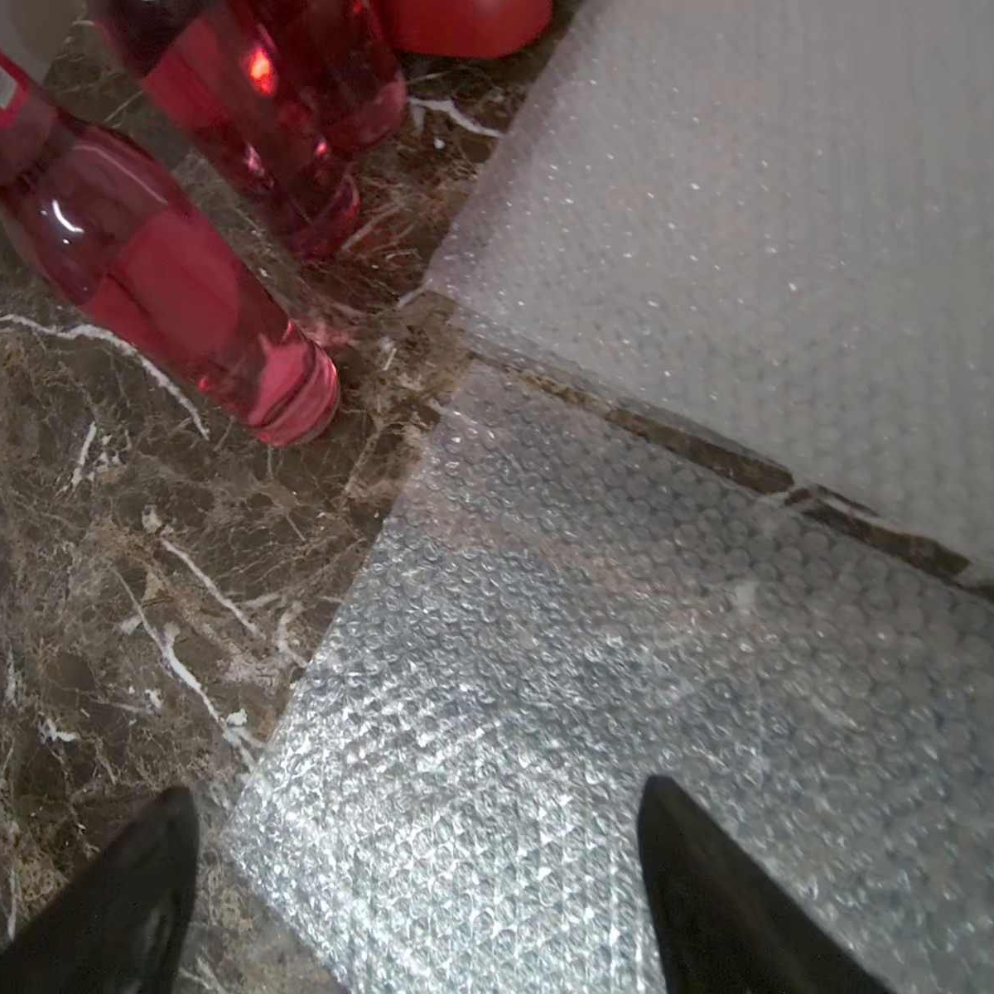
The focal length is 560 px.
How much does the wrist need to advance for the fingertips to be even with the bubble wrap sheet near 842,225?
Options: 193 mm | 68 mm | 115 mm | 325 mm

193 mm

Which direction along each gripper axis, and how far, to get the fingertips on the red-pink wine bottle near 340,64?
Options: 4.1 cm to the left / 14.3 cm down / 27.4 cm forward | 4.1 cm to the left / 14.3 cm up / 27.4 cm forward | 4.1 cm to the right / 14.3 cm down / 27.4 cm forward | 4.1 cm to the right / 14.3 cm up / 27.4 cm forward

4.1 cm to the left / 14.3 cm up / 27.4 cm forward

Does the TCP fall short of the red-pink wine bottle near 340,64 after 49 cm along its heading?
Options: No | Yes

No

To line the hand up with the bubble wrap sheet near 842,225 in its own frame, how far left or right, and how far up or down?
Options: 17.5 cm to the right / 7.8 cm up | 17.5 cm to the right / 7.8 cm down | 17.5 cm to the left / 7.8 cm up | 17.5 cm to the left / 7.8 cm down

17.5 cm to the right / 7.8 cm up

